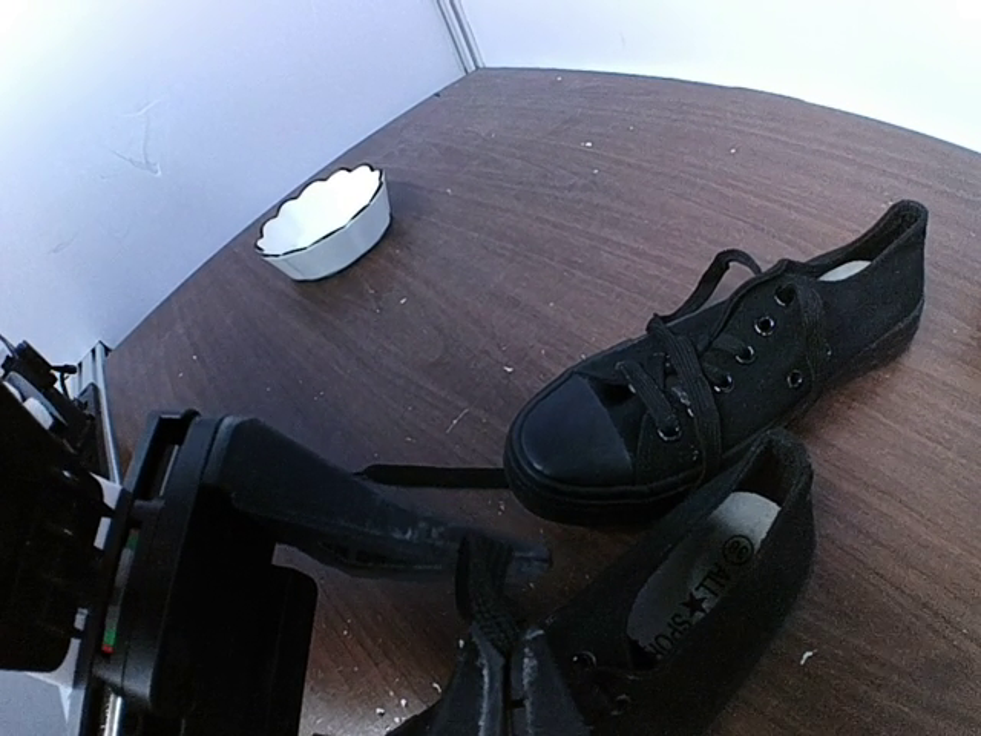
Q1. Pretend the robot grabs the shoe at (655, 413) and brings it to the white bowl at (311, 256). Does the gripper carry it left or right in the frame?
A1. left

Q2. Which sideways direction is away from the printed insole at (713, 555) for the gripper, left or right?
A2. left

Q3. Should the white bowl at (311, 256) go down or up in the frame in order to reach the printed insole?
A3. down

